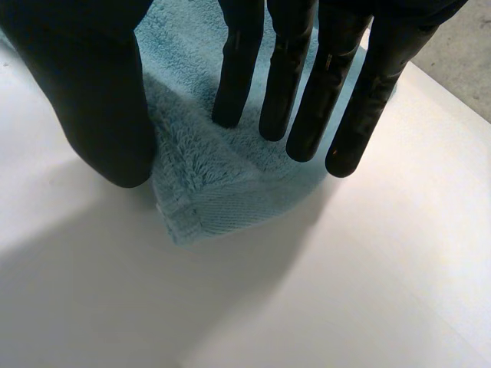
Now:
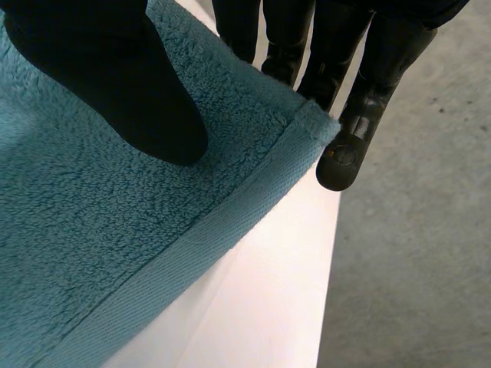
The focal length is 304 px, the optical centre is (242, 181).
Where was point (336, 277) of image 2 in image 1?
out of view
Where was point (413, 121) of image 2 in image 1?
out of view
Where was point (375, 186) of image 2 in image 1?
out of view
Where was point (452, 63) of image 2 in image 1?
out of view
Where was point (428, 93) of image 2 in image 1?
out of view
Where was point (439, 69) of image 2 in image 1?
out of view
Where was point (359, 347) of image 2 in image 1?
out of view
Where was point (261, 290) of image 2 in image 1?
out of view
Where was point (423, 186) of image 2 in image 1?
out of view
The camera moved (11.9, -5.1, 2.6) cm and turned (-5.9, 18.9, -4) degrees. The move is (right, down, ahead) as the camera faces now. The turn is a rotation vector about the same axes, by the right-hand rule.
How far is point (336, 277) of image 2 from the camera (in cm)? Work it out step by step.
Match in image 1: out of view, so can't triangulate
Estimated depth ≈ 77.0 cm
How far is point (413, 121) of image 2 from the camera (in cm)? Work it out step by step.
Match in image 1: out of view, so can't triangulate
Estimated depth ≈ 54.0 cm
